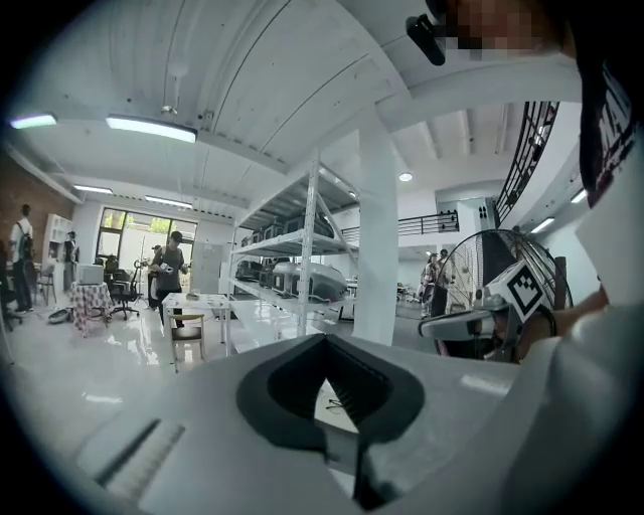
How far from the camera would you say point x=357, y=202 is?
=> 4.2 feet
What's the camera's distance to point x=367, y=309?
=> 3.2 feet
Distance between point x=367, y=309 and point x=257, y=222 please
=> 5.9 feet
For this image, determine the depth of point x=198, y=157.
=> 5.8 feet
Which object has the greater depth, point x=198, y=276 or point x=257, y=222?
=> point x=198, y=276
